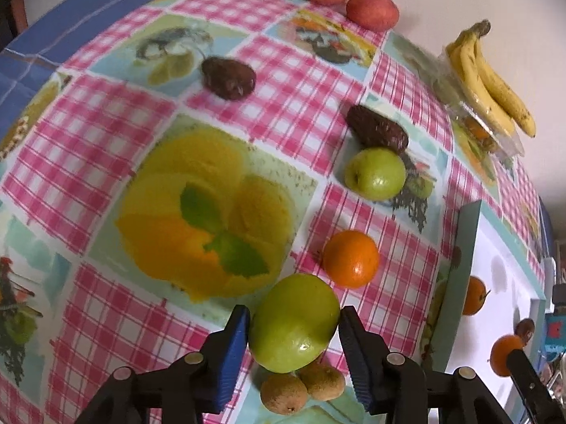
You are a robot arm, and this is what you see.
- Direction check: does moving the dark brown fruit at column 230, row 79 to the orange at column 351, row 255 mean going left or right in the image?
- Right.
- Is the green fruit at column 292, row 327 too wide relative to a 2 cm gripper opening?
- Yes.
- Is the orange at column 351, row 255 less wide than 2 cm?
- No.
